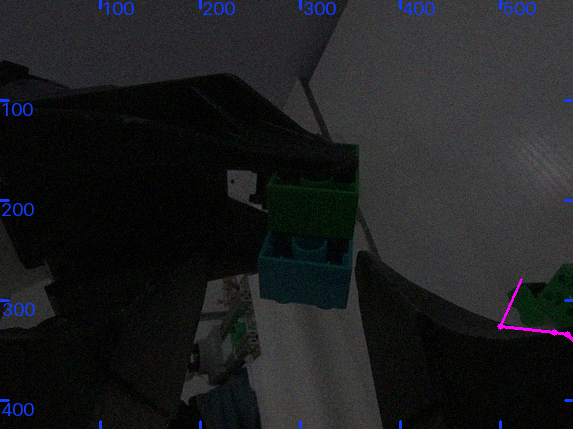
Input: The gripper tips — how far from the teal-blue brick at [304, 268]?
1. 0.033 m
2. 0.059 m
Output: 1
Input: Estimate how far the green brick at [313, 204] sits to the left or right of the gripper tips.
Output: right by 0.012 m
